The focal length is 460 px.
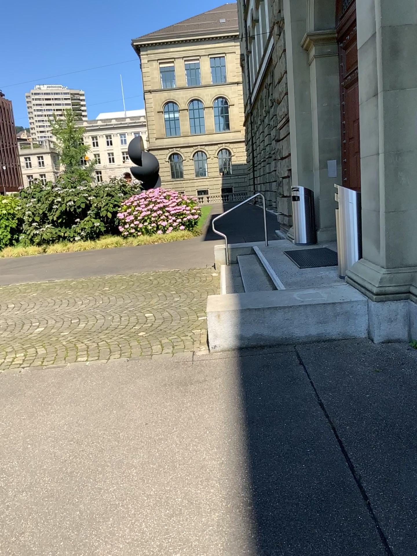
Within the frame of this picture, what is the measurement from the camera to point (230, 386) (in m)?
3.60

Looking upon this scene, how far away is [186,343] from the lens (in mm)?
4906

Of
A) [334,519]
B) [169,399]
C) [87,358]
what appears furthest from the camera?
[87,358]

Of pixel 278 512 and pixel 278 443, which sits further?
pixel 278 443

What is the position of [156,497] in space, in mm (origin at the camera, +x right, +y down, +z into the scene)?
(-266, 1172, 2410)

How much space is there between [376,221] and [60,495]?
3.39 metres

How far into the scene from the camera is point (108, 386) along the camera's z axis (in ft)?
12.6

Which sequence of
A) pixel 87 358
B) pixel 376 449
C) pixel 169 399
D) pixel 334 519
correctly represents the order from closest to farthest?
pixel 334 519 < pixel 376 449 < pixel 169 399 < pixel 87 358

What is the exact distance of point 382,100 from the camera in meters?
4.02

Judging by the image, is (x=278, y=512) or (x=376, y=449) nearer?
(x=278, y=512)

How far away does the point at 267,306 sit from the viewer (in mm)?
4332

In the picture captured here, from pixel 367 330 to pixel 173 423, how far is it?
6.66 feet

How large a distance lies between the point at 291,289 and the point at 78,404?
240 cm

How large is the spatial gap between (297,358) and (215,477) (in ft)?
5.51

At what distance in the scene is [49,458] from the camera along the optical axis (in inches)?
112

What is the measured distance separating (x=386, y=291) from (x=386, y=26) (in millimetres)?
2297

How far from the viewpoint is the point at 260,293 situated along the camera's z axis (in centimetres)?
460

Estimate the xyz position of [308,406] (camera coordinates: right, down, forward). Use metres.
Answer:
(0.69, 0.92, 3.16)

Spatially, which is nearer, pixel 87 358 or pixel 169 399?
pixel 169 399

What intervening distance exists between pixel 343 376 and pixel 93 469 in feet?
6.34

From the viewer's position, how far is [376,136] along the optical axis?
420cm

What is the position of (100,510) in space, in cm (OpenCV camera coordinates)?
(-55, 121, 235)

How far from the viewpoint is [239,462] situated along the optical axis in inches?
103
